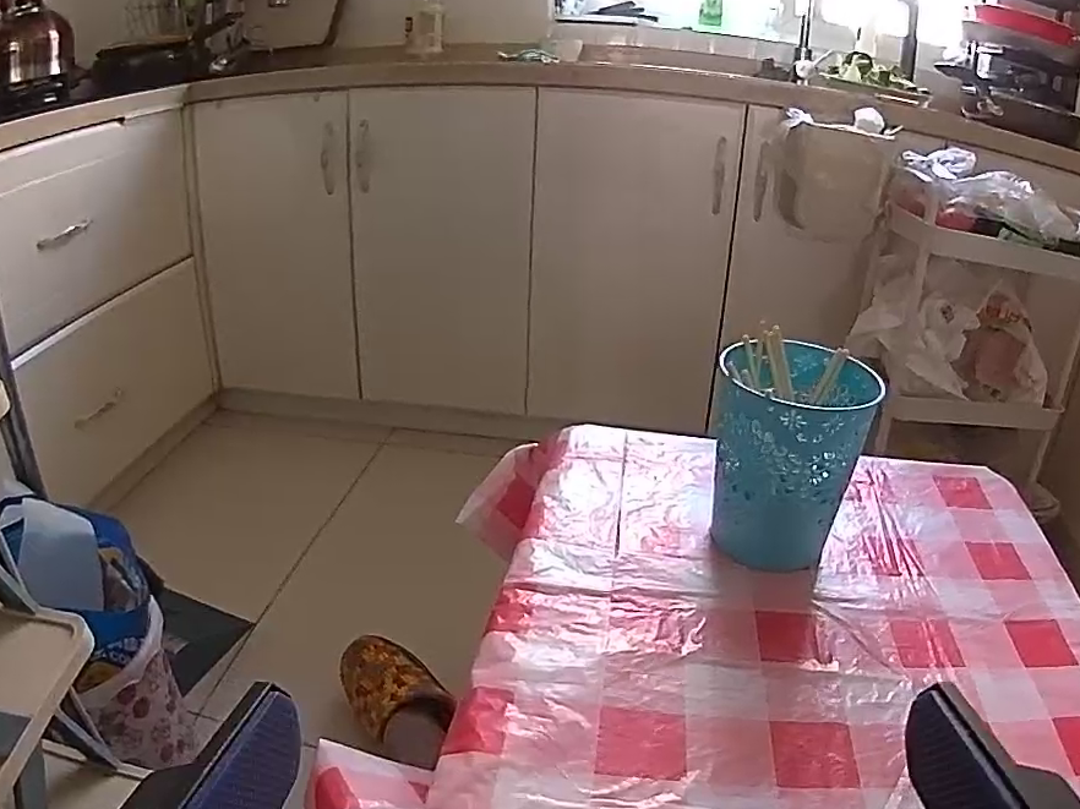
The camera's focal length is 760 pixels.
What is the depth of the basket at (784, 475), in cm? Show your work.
Real size: about 10.8 cm
Edge pixels: (718, 452), (854, 470)
Size in the image = sqrt((854 - 718)^2 + (470 - 452)^2) = 137 px
Distance from the camera = focal length * real size / size in the image = 760 * 10.8 / 137 = 59.9 cm
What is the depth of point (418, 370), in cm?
152.6
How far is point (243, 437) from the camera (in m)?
1.543
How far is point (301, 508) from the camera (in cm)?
135.3
